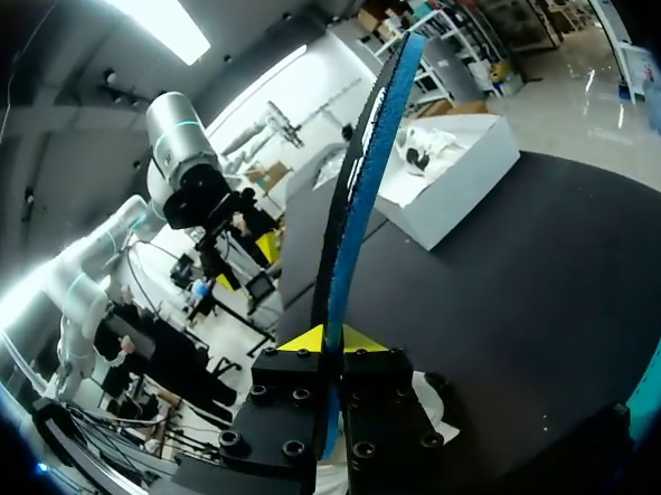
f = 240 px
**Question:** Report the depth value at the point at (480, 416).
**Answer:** Approx. 157 mm

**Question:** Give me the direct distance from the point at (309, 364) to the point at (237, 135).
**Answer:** Approx. 1595 mm

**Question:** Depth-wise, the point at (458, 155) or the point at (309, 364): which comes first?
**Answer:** The point at (309, 364)

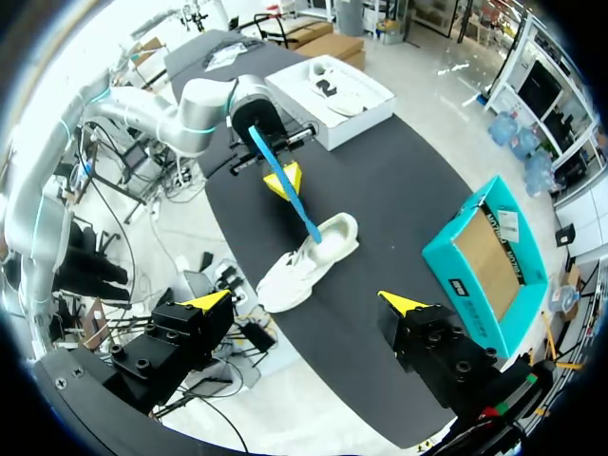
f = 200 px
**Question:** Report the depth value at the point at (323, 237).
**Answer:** Approx. 447 mm

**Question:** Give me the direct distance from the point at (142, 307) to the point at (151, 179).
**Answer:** Approx. 1209 mm

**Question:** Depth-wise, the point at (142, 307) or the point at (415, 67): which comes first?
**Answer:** The point at (142, 307)

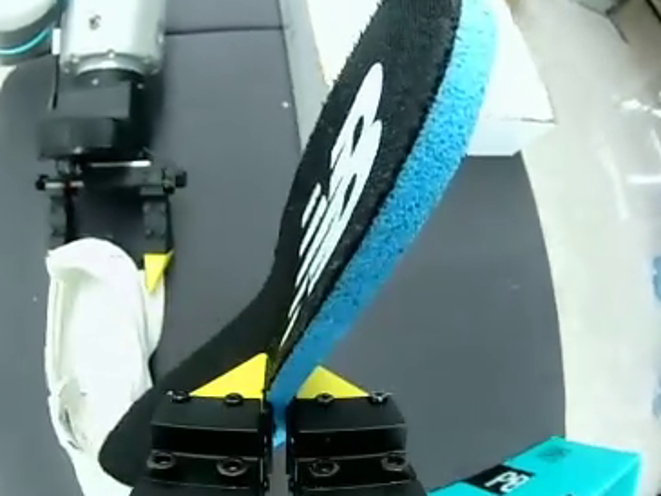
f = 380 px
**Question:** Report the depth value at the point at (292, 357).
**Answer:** Approx. 79 mm

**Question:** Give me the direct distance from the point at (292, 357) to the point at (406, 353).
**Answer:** Approx. 330 mm

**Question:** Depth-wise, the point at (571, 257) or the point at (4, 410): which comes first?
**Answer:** The point at (4, 410)

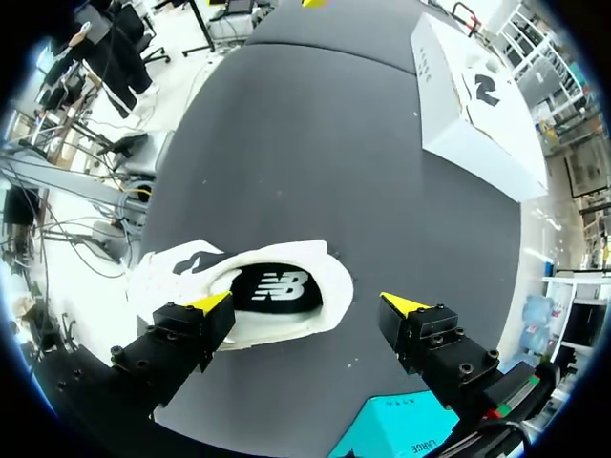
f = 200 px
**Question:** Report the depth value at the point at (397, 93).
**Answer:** Approx. 270 mm

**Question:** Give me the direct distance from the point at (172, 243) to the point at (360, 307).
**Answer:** Approx. 270 mm

